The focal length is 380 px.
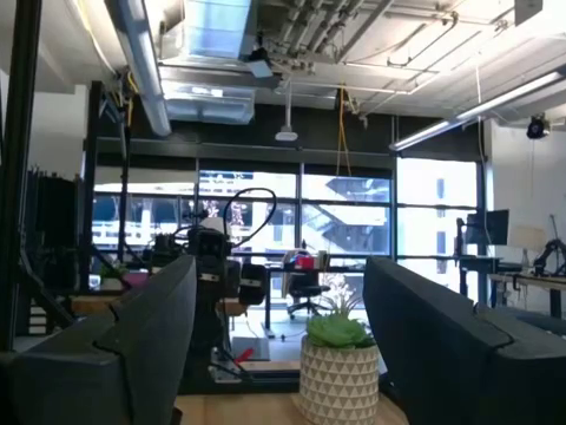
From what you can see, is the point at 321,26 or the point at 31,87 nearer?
the point at 31,87

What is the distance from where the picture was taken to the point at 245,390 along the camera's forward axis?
0.734 metres

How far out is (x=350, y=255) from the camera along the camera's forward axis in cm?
512.0

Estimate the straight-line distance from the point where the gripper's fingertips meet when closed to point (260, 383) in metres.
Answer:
0.707

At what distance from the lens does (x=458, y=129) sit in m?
5.453

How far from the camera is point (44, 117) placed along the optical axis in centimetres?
370.4

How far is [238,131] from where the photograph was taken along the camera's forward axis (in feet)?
16.681

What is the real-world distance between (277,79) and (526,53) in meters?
2.347

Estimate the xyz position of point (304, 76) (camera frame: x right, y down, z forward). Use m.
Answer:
(0.229, -1.490, 4.213)

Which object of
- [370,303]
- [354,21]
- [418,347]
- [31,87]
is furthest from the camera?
[354,21]

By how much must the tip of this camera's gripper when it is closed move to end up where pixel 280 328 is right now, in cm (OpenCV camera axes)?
(-4.2, 123.4, 404.6)

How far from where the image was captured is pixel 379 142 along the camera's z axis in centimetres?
534.1

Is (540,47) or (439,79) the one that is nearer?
(540,47)

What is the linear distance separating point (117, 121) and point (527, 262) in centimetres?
413.8

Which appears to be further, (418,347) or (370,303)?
(370,303)

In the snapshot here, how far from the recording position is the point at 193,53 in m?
3.200

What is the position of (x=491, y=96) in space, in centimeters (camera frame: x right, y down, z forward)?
(240.5, -135.1, 463.0)

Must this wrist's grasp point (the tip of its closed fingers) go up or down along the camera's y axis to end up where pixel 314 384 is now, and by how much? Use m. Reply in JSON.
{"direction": "down", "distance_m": 0.262}

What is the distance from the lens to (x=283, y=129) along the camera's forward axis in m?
4.769

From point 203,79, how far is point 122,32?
64.90 inches

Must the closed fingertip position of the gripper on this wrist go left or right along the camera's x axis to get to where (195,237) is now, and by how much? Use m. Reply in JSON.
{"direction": "left", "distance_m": 0.151}

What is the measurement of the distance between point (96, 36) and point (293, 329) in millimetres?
3402

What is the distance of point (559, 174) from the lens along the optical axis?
503.9 cm

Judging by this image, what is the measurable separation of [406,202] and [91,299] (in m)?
4.469

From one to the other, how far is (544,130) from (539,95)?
0.551 m

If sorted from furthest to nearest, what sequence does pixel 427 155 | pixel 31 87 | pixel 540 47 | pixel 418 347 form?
pixel 427 155, pixel 540 47, pixel 31 87, pixel 418 347

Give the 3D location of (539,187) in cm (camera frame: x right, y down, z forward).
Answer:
(319.4, -31.8, 504.0)
